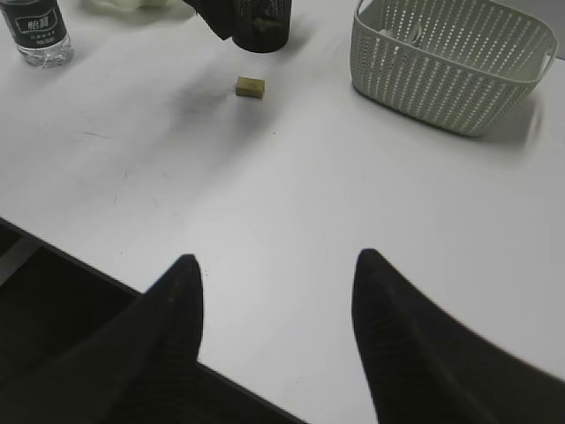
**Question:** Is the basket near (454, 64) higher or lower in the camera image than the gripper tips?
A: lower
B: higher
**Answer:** B

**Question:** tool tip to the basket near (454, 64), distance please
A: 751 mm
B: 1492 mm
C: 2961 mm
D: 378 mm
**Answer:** D

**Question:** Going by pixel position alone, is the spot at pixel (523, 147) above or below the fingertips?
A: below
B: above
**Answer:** B

